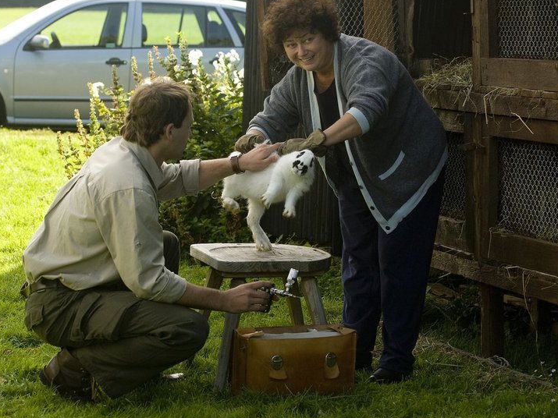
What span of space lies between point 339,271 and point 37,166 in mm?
4272

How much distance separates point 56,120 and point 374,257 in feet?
28.8

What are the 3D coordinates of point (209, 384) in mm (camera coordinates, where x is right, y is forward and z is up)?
(-319, 5004, -809)

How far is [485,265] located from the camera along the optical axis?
17.7ft

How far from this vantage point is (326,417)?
4559 mm

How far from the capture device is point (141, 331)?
14.9ft

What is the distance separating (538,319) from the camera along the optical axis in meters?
5.80

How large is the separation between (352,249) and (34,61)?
28.0 feet

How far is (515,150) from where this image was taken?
17.3 ft

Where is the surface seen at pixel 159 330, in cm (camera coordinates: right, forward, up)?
(-50, 452, -50)

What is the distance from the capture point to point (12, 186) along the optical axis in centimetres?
986

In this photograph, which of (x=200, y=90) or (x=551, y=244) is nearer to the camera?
(x=551, y=244)

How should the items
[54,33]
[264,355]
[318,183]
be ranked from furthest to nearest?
[54,33], [318,183], [264,355]

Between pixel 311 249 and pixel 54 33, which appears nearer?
pixel 311 249

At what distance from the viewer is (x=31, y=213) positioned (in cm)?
906

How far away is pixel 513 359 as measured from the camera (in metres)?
5.58

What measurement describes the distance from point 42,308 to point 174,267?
0.83 meters

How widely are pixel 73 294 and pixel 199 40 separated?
33.1 ft

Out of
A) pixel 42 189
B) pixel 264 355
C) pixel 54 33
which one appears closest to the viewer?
pixel 264 355

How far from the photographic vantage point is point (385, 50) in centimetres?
491

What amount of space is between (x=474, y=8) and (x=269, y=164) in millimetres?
1310

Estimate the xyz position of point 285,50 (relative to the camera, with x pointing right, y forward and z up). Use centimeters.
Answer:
(3, 495, 72)

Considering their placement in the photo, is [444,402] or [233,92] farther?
[233,92]
